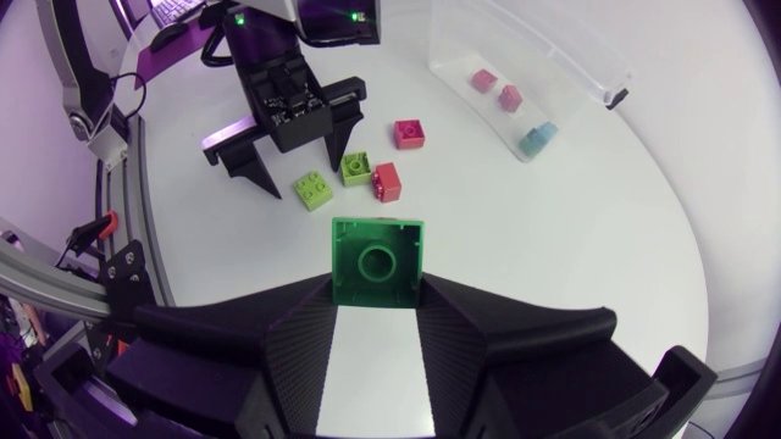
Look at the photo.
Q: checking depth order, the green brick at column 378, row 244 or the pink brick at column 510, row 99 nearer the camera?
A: The green brick.
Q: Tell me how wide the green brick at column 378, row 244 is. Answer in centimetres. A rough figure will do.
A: About 3 centimetres.
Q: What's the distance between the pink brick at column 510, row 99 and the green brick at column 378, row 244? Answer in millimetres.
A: About 305 millimetres.
